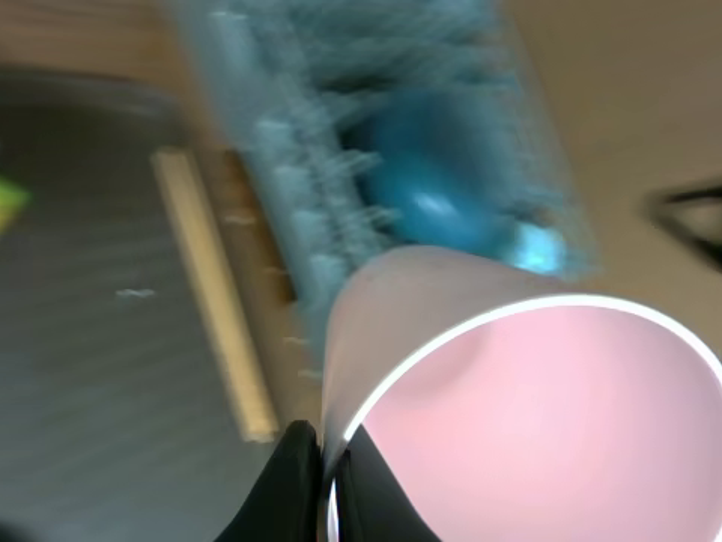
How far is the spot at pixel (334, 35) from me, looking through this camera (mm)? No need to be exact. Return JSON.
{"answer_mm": 526}
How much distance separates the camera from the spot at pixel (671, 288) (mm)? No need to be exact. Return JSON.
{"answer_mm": 832}
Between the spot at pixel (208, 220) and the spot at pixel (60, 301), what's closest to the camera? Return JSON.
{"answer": "spot at pixel (60, 301)"}
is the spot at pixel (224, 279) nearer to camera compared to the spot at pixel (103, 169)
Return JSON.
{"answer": false}
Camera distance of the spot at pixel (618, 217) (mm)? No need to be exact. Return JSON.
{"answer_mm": 845}
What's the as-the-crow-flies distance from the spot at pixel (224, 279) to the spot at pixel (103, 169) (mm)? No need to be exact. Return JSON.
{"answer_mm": 124}
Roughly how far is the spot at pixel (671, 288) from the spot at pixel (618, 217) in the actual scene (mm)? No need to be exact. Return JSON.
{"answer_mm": 141}
